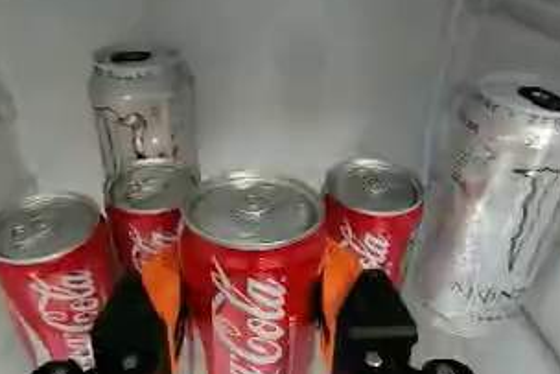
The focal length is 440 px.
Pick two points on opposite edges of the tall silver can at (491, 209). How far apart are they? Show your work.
True size ≈ 15.5 cm
Opposite edges: (443, 326), (547, 78)
Size in the image = sqrt((547 - 443)^2 + (326 - 78)^2) = 269 px
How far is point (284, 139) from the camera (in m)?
0.395
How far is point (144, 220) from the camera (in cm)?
21.6
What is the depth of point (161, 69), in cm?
25.8
